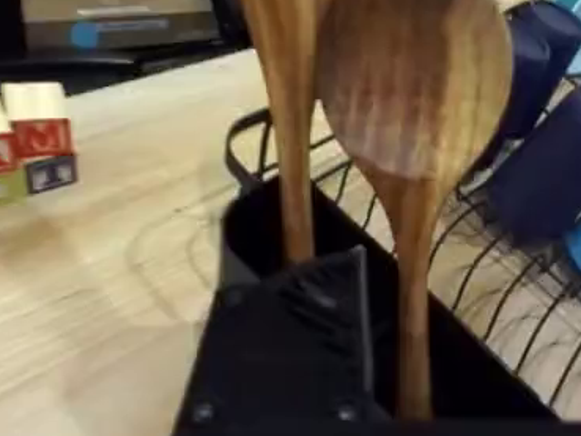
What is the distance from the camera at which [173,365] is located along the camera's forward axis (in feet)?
1.062

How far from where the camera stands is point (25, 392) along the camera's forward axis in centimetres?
29.9

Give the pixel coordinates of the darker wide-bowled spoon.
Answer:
(416, 62)

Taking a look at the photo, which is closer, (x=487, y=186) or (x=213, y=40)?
(x=487, y=186)

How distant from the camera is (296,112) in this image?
23.1 centimetres

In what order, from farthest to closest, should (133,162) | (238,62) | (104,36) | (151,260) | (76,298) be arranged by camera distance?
(104,36) → (238,62) → (133,162) → (151,260) → (76,298)

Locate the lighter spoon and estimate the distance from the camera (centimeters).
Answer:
(279,73), 22.8 centimeters

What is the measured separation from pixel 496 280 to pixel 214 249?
0.687 feet

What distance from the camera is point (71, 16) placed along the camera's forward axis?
5.440 ft

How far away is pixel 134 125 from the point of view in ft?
1.406

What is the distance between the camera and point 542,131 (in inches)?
15.42

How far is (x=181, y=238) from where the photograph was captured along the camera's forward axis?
1.236ft

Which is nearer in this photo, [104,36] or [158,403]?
[158,403]

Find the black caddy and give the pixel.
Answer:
[252,236]

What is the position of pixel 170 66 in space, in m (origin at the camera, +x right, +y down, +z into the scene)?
(-0.351, -0.451, 1.762)

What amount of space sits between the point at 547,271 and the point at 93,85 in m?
1.492

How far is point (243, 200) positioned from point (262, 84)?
0.904ft

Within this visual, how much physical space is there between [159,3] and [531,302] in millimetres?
1662

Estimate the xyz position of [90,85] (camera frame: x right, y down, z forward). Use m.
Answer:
(-0.546, -0.365, 1.659)

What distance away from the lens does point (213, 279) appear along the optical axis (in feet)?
1.194
